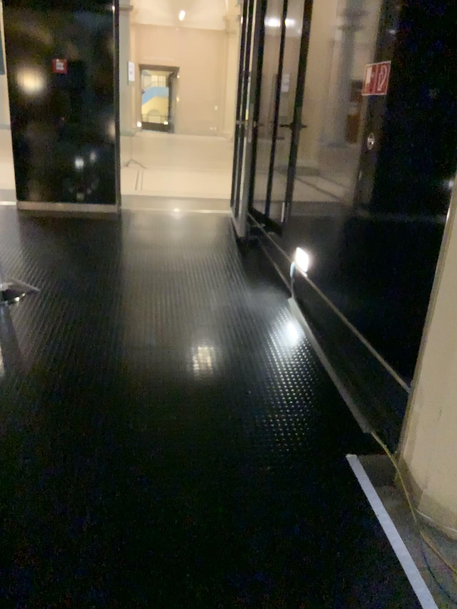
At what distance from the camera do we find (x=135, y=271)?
412 centimetres

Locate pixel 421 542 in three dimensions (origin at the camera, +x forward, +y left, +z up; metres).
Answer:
(2.08, -0.79, -0.99)

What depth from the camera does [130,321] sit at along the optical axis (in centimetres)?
331

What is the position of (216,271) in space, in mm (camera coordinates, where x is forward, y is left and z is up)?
(4309, 93, 224)

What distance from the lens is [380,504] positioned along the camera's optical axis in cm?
215

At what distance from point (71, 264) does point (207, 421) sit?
7.56ft

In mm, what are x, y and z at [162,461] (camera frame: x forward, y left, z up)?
(2150, 276, -688)

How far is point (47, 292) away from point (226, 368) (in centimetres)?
158

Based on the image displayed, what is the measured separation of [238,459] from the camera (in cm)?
220

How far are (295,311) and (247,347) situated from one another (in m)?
0.65

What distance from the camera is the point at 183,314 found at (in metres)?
3.47

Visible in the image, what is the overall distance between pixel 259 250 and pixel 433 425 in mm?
3034

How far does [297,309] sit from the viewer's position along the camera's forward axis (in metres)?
3.65

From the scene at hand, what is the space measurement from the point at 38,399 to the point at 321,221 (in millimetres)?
2152

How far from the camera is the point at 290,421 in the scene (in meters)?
2.47

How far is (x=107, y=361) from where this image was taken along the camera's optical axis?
2.85m

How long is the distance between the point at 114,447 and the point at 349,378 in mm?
1306

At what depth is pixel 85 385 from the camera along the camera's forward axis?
2.63 meters
